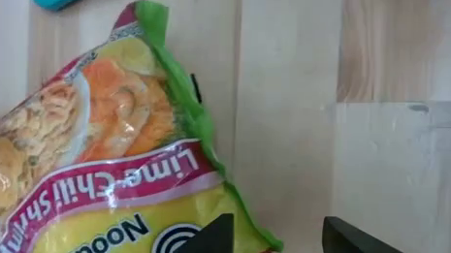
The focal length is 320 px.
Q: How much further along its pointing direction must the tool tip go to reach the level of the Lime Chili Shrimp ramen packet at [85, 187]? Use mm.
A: 13 mm.
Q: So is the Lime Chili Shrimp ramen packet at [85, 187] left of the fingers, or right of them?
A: Left, judging by the image.
